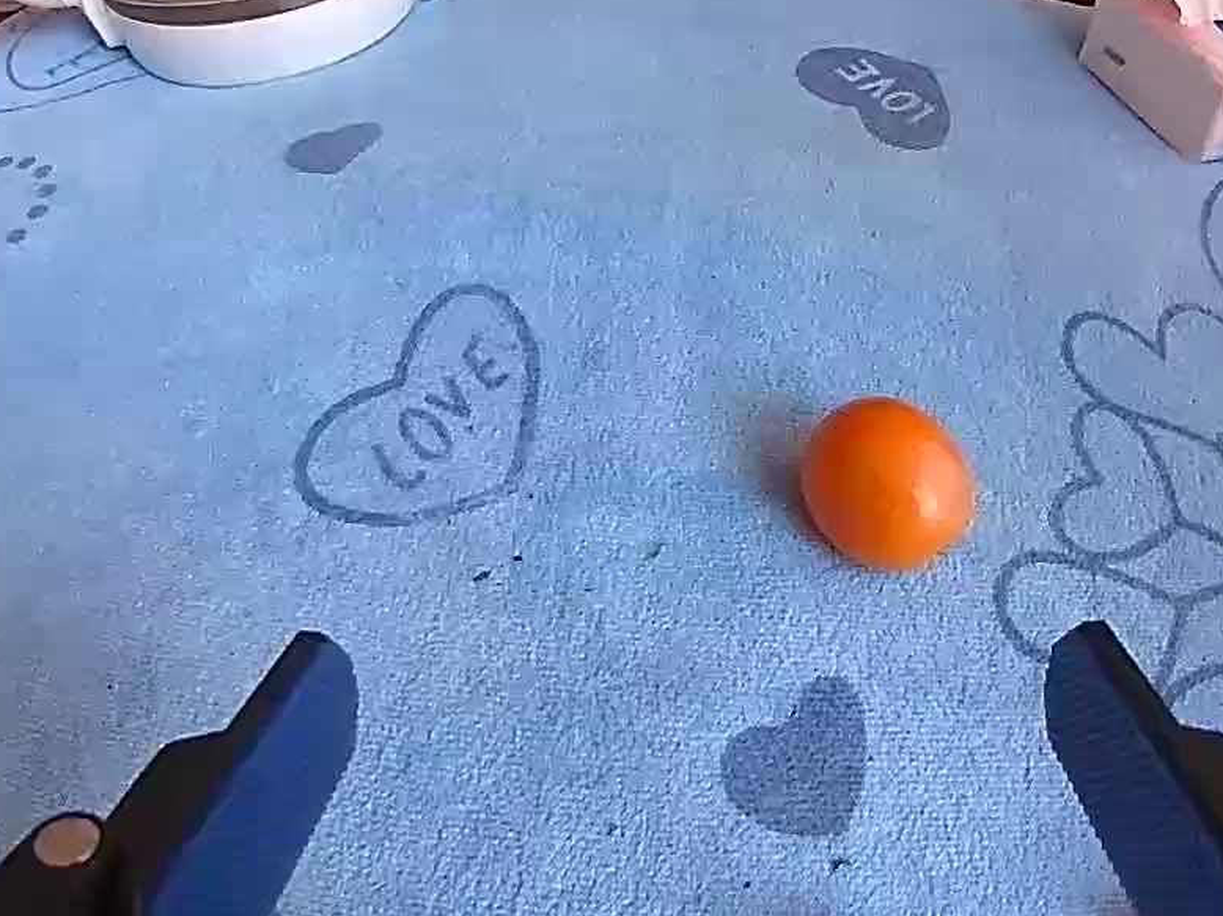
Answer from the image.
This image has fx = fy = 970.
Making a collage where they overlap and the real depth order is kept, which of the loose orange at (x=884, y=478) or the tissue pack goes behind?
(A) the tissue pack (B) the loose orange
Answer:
A
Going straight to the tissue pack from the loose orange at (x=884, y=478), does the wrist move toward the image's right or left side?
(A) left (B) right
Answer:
B
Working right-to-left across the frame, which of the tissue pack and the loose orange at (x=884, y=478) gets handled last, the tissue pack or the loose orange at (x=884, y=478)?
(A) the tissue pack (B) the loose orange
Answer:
B
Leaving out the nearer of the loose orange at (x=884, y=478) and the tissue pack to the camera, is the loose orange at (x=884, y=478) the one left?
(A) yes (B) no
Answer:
B
